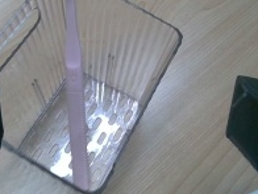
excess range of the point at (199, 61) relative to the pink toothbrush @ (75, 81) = 4.2 in
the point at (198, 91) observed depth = 11.0 in
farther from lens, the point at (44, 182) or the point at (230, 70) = the point at (230, 70)
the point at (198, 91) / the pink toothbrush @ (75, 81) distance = 5.4 in
